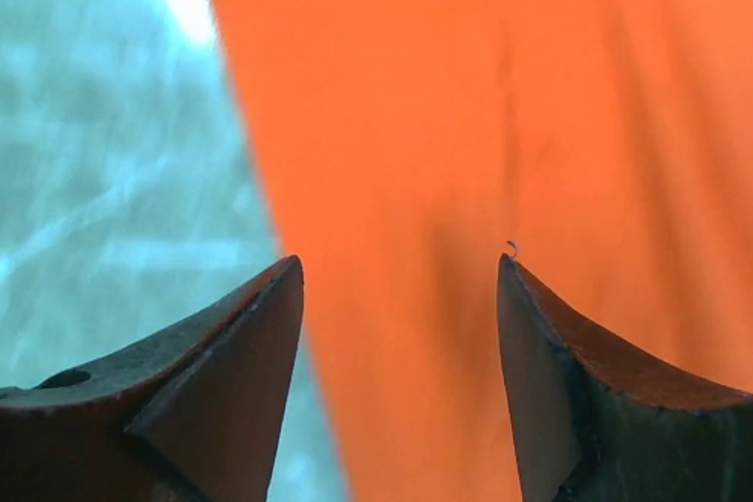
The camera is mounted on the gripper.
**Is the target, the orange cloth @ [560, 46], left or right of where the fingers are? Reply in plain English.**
In the photo, the orange cloth @ [560, 46] is found to the right of the gripper.

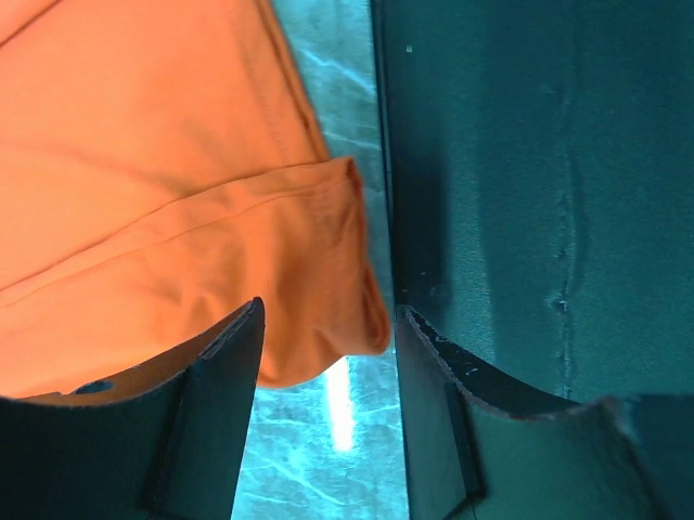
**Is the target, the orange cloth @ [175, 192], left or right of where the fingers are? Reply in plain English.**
In the photo, the orange cloth @ [175, 192] is found to the left of the gripper.

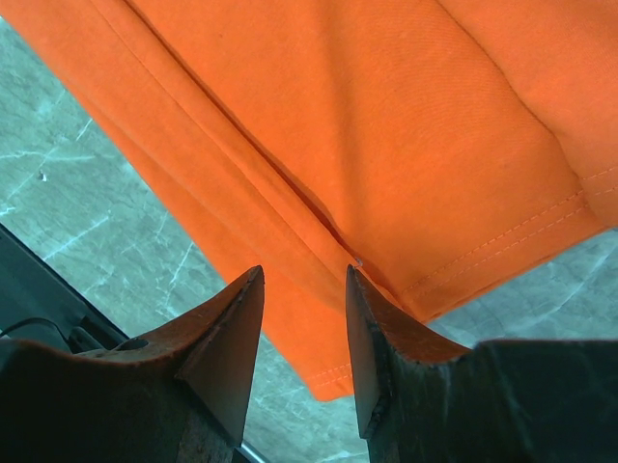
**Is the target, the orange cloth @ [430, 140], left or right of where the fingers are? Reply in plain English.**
In the photo, the orange cloth @ [430, 140] is found to the right of the gripper.

